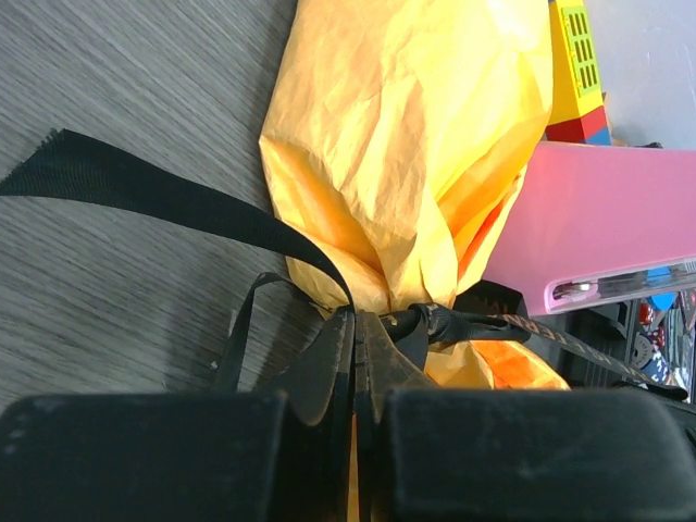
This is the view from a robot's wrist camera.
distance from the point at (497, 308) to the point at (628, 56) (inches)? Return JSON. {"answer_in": 14.1}
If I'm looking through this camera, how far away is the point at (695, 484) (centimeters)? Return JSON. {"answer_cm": 3.0}
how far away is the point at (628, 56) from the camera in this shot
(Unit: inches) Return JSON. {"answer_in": 17.1}
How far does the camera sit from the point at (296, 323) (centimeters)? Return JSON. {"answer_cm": 21.3}
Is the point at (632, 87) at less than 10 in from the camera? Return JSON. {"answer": false}
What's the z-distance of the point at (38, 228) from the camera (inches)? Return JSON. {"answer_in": 5.9}
